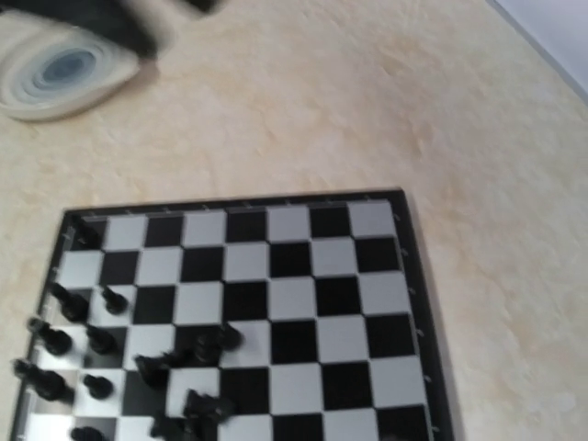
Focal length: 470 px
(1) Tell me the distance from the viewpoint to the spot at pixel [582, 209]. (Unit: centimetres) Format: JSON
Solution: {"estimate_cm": 37.2}
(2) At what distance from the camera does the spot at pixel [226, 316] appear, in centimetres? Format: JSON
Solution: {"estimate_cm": 31.2}
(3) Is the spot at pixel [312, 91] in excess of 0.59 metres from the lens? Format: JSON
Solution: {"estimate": false}
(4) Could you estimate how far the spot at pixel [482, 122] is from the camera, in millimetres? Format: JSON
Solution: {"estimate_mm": 439}
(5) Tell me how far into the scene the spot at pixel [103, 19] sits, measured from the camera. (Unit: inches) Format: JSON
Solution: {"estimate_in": 5.5}
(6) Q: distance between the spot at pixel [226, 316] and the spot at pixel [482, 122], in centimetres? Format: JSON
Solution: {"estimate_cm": 31.1}
